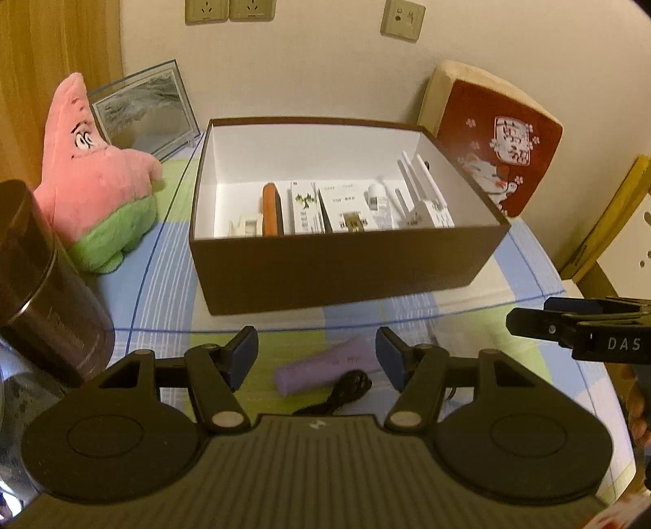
Operator: Depth of the tube at x=376, y=200 from the viewer? Round it. Write numbers in words.
Robot: Seventeen inches.
Operator: Who is nearer to the camera, the orange case at x=272, y=210 or the pink star plush at x=94, y=191?
Robot: The pink star plush.
Operator: What's the depth to the purple box at x=326, y=368? Round it. Write numbers in words.
Robot: Eleven inches.
